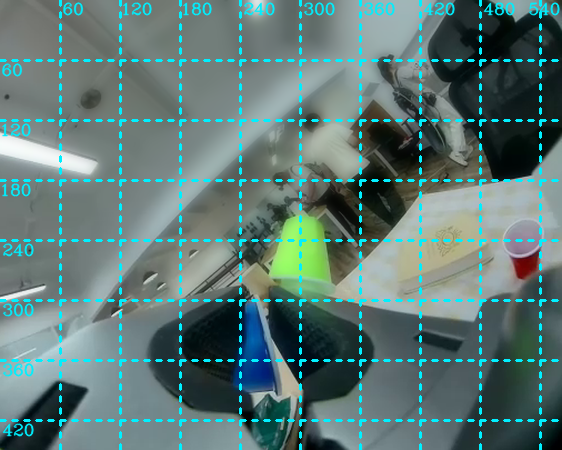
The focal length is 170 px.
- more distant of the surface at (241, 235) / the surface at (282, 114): The surface at (241, 235).
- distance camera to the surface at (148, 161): 2.36 m.
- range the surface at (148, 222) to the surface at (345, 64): 4.85 m.
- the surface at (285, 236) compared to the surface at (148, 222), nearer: The surface at (285, 236).
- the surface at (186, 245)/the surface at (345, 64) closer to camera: The surface at (345, 64).
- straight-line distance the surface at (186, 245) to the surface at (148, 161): 3.04 m.
